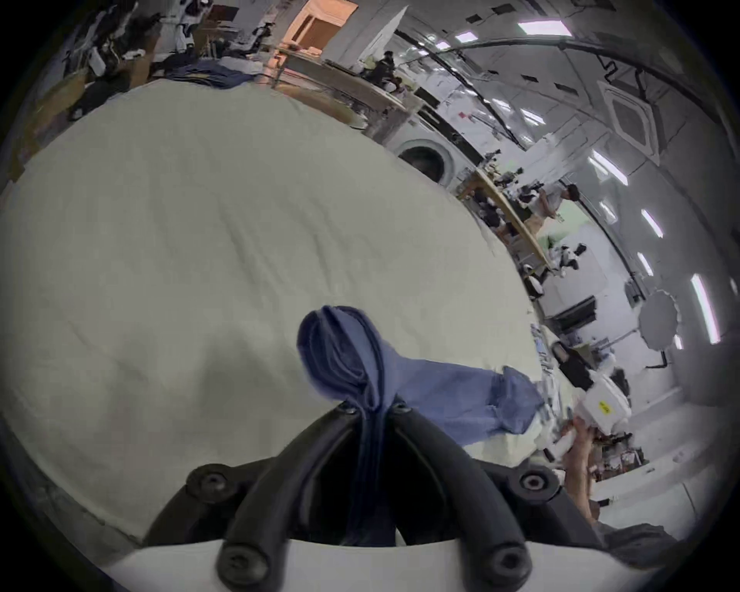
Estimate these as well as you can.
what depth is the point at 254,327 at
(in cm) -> Approx. 20.0 cm
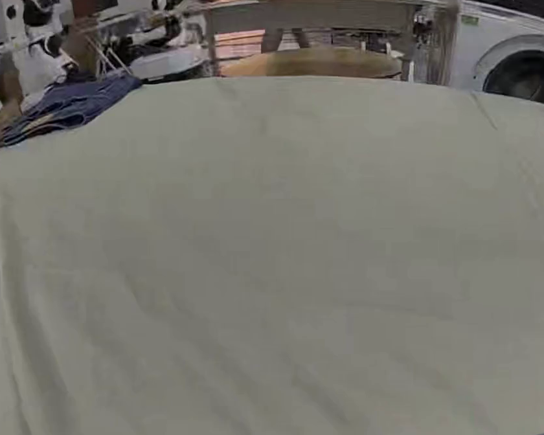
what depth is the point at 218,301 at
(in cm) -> Approx. 23.7 cm
